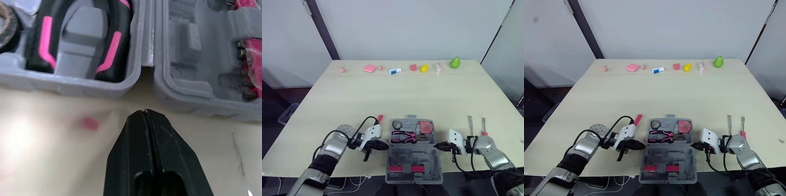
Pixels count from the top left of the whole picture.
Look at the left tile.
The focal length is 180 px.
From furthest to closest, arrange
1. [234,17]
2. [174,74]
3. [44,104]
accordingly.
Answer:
1. [234,17]
2. [174,74]
3. [44,104]

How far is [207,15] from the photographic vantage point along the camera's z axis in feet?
0.446

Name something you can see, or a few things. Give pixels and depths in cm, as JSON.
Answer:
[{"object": "hinge", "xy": [148, 51], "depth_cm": 9.5}]

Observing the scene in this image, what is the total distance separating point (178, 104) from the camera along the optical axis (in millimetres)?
96

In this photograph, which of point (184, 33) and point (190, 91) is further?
point (184, 33)

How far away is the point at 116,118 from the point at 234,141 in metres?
0.069

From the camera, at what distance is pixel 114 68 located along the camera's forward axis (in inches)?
3.70

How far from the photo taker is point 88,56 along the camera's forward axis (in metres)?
0.105

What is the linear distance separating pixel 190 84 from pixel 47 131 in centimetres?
7.4

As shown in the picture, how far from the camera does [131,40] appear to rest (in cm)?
10.2

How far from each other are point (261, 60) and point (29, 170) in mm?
142

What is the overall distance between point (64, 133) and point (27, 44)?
5.0cm

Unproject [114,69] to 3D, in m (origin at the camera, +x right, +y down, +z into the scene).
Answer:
(-0.009, -0.015, 0.094)

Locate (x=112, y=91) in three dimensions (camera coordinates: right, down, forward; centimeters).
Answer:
(-0.9, -0.3, 9.0)

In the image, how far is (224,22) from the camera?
132 mm

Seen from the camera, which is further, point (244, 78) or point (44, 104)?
point (244, 78)

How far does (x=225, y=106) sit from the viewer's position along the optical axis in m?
0.094

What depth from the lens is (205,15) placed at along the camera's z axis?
13.6cm
